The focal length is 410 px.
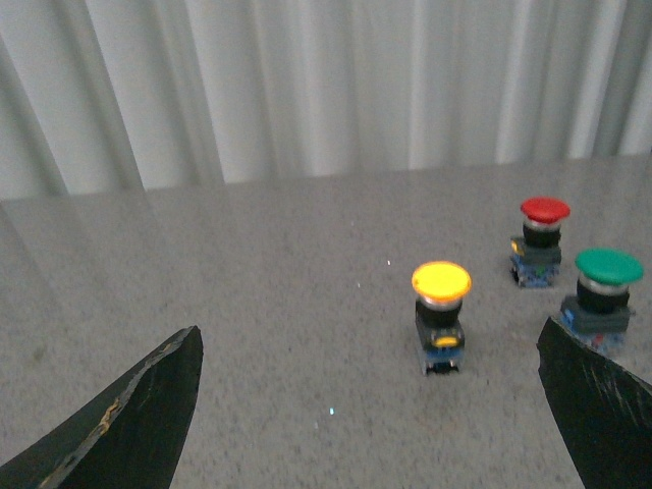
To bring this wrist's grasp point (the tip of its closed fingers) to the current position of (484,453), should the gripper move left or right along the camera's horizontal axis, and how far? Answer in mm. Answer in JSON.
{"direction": "right", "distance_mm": 86}

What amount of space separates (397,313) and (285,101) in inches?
17.19

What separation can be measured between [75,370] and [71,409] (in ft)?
0.15

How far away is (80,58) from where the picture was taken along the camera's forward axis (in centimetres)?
64.5

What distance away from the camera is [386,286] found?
1.304 ft

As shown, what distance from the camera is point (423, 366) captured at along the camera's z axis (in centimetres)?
29.5

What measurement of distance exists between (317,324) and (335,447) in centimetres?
12.1

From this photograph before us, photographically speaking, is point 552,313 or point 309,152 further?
point 309,152

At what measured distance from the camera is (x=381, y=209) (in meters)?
0.55

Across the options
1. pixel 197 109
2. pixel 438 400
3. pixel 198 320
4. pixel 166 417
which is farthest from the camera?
pixel 197 109

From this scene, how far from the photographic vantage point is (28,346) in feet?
1.22

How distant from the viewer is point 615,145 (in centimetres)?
66.0

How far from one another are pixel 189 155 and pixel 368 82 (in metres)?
0.33

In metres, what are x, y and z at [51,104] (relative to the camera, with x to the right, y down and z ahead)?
(-0.447, -0.238, 0.657)

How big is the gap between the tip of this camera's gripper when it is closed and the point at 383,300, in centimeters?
28.1

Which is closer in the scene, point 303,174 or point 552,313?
point 552,313

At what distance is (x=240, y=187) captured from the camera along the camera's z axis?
2.245ft

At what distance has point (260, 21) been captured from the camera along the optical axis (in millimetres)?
603

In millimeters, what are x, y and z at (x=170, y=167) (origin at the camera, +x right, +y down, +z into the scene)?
(-274, -147, 717)

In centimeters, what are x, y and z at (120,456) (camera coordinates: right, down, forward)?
(-3.4, 3.4, 6.7)

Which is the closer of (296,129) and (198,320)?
(198,320)

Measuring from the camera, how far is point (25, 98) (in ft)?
2.19

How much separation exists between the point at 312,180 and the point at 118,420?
63.2cm

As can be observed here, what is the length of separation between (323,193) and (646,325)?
42.7 centimetres

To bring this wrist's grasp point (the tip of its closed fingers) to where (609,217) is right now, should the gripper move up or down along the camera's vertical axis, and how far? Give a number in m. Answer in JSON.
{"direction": "up", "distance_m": 0.060}

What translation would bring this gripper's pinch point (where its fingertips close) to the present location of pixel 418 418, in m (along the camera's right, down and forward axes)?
(0.052, 0.089, 0.165)

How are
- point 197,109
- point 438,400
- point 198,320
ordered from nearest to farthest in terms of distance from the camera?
point 438,400
point 198,320
point 197,109
